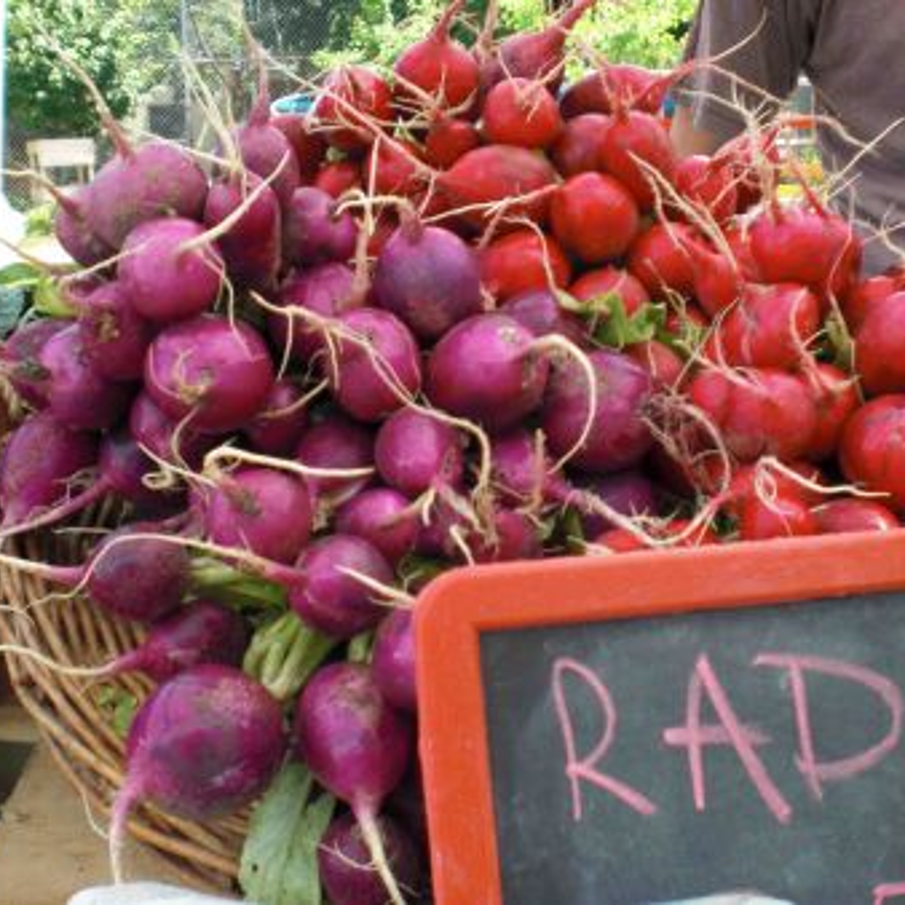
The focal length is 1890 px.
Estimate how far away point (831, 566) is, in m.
0.399
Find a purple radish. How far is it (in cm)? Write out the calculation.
Pixel: (199, 748)
Edge pixels: (111, 834), (263, 686)
Span in pixels = √((263 − 111)² + (834 − 686)²) = 212 px
Actual span ≈ 5.0 cm
Depth = focal length × actual span / span in pixels = 1890 × 5.0 / 212 = 44.6 cm
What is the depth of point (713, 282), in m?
0.535
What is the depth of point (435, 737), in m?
0.382
